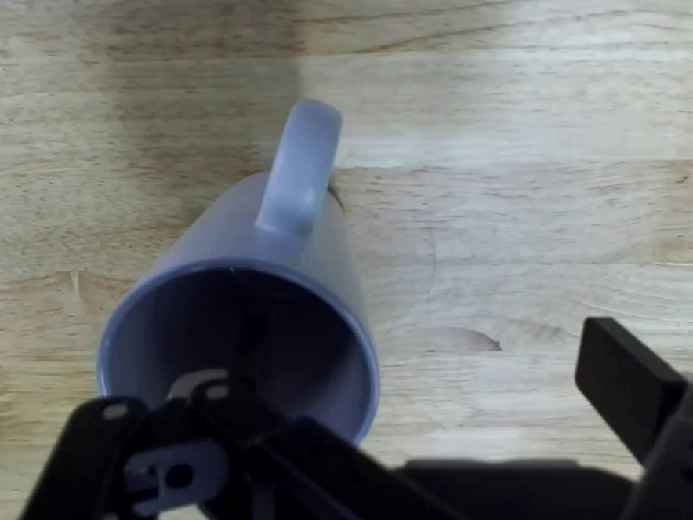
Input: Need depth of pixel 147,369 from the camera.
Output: Measured from the camera, pixel 147,369 is 195 mm away.
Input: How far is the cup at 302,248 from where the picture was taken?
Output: Seen from the camera, the cup at 302,248 lies at a depth of 169 mm.
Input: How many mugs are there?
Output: Just one
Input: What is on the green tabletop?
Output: The tabletop is light wood, not green; a mug is on it
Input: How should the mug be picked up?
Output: Grip it gently by its handle
